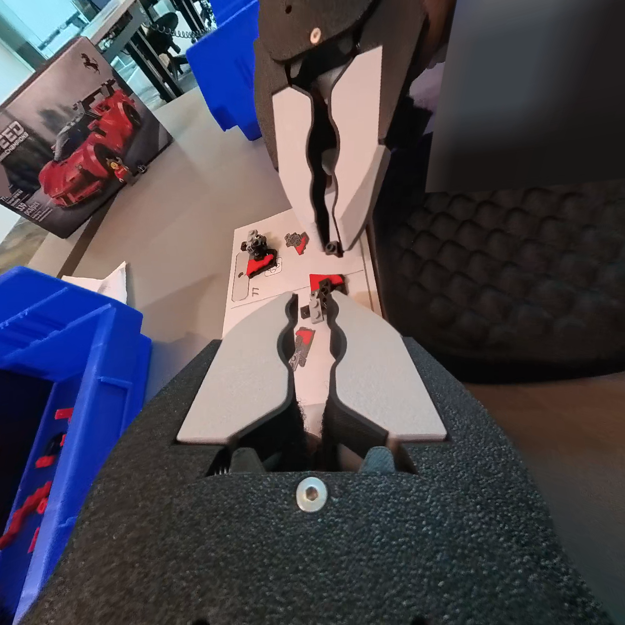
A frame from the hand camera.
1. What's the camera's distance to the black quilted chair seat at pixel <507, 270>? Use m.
The camera is 0.131 metres from the black quilted chair seat at pixel <507, 270>.
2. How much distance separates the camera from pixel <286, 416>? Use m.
It's roughly 0.071 metres from the lens.
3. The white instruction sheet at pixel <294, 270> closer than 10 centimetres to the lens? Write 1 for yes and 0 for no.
0
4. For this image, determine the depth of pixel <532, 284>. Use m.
It's 0.124 metres away.
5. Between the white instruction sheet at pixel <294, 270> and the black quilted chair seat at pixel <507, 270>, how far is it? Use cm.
approx 13.9 centimetres
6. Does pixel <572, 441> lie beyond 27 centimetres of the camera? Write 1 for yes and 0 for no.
0
